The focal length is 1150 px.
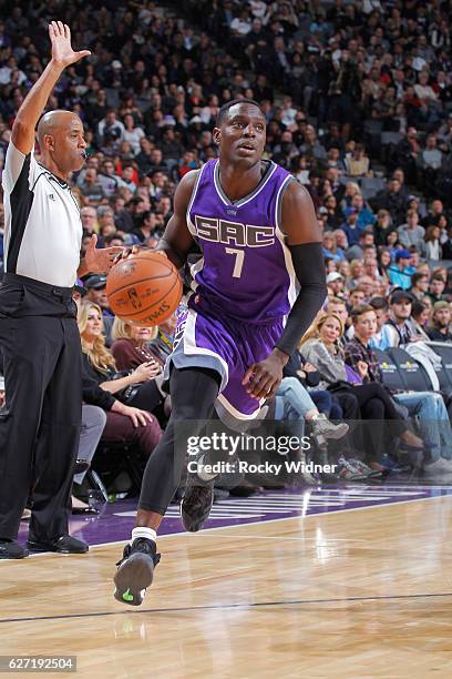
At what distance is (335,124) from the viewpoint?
1900cm

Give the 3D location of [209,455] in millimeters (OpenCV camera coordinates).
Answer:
(-96, 694, 6906)

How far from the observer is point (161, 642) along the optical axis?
3312 mm

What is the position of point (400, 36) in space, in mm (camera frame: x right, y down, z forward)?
(3284, -5703, 21688)

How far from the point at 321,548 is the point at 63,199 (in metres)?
2.01

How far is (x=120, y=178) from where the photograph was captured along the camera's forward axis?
1365cm

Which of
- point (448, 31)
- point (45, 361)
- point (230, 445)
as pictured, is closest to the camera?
point (45, 361)

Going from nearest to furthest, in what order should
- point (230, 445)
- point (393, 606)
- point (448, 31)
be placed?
point (393, 606)
point (230, 445)
point (448, 31)

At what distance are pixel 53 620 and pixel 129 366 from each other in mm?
4196

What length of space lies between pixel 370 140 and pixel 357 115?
0.57 meters

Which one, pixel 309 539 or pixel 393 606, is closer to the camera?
pixel 393 606

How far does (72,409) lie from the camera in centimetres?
525

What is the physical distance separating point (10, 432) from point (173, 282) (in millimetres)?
1211

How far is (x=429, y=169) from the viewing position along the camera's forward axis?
61.4 feet

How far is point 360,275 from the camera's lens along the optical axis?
496 inches

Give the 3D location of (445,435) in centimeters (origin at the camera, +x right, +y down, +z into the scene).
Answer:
(187, 81, 978)

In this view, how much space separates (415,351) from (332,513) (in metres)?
3.98

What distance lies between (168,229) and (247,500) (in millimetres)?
3529

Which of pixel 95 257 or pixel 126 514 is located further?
pixel 126 514

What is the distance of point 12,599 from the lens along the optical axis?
13.3 feet

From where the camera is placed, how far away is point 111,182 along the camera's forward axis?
43.9ft

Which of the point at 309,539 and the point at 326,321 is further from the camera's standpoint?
the point at 326,321

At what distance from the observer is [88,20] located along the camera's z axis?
18.1m
